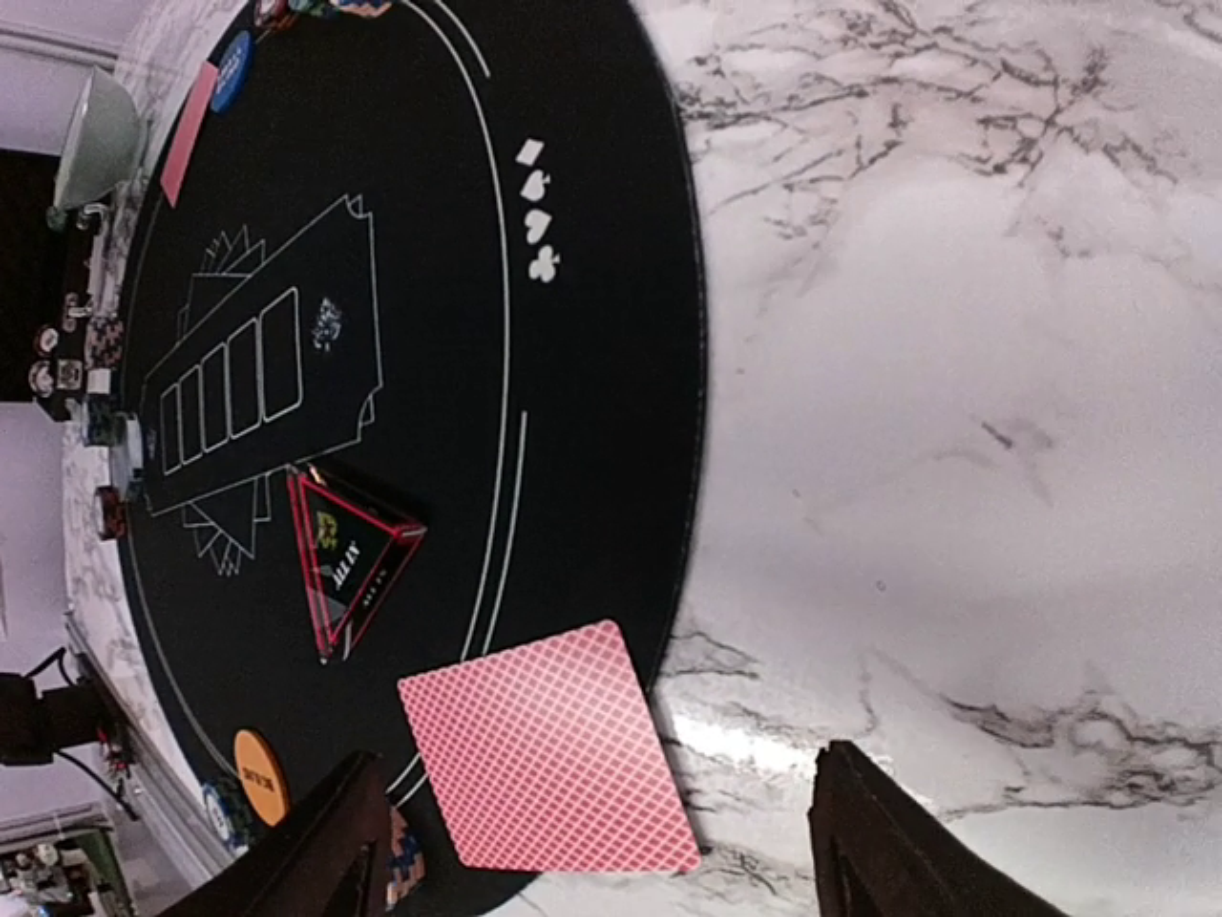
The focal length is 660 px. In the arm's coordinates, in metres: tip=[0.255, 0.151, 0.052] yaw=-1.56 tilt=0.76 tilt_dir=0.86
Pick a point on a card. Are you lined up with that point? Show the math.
Card: pixel (537, 736)
Spot straight below the gripper: (728, 701)
Gap right in the image ~ -0.051 m
Gap up in the image ~ -0.019 m
Image right, in the arm's axes = (cos(yaw), sin(yaw)) = (cos(-1.56), sin(-1.56)) = (0.011, -1.000)
Image up, in the arm's axes = (-sin(yaw), cos(yaw)) = (1.000, 0.011)
Move = gap right * image right + gap up * image up = -0.051 * (0.011, -1.000) + (-0.019) * (1.000, 0.011) = (-0.020, 0.051) m
Goal = tip + move = (0.255, 0.151) + (-0.020, 0.051) = (0.235, 0.202) m
Length of the move = sqrt((-0.020)**2 + 0.051**2) = 0.055 m
Lined up (within 0.02 m)? 0.055 >= 0.02, so no
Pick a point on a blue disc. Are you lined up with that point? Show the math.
Blue disc: pixel (239, 56)
Spot straight below the gripper: (728, 701)
Gap right in the image ~ -0.255 m
Gap up in the image ~ 0.270 m
Image right, in the arm's axes = (cos(yaw), sin(yaw)) = (cos(-1.56), sin(-1.56)) = (0.011, -1.000)
Image up, in the arm's axes = (-sin(yaw), cos(yaw)) = (1.000, 0.011)
Move = gap right * image right + gap up * image up = -0.255 * (0.011, -1.000) + 0.270 * (1.000, 0.011) = (0.267, 0.258) m
Goal = tip + move = (0.255, 0.151) + (0.267, 0.258) = (0.522, 0.409) m
Length of the move = sqrt(0.267**2 + 0.258**2) = 0.371 m
Lined up (within 0.02 m)? 0.371 >= 0.02, so no
